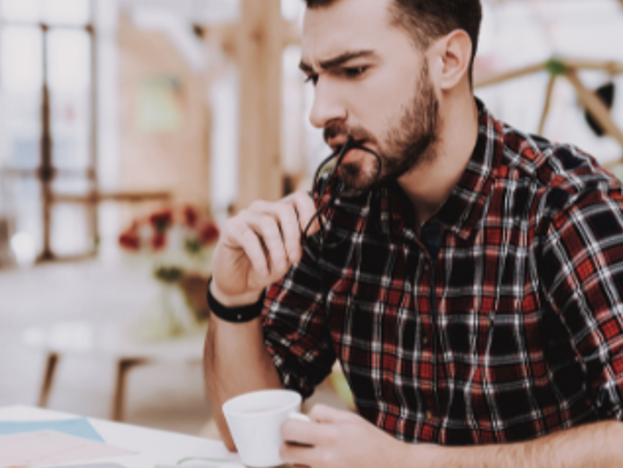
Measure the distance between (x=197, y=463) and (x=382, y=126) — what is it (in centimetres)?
47

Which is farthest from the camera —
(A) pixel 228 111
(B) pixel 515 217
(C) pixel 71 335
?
(A) pixel 228 111

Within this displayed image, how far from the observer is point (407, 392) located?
1.40 m

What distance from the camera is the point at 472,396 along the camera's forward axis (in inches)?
52.9

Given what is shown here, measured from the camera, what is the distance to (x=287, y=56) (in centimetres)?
325

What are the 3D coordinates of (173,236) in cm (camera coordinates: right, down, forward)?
(-50, 1, 400)

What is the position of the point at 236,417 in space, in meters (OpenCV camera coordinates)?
(-0.07, 0.18, 1.05)

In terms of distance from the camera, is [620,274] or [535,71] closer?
[620,274]

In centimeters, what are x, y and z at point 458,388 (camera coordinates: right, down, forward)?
(18, 19, 135)

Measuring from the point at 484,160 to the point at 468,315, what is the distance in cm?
20

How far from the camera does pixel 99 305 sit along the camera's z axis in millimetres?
7466

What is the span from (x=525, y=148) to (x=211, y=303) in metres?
0.45

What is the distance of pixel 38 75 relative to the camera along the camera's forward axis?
9.83m

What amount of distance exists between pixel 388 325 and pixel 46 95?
899 centimetres

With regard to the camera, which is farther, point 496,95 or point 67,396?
point 496,95

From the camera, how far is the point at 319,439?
1.03 m

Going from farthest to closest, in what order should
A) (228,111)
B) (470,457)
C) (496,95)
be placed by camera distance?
(228,111) > (496,95) > (470,457)

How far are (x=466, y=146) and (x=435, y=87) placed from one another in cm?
9

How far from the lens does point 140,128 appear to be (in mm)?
10422

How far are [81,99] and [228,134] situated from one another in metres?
1.42

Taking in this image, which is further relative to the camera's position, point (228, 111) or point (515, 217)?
point (228, 111)

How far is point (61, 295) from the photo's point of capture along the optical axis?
784cm

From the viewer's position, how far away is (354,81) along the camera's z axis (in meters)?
1.32
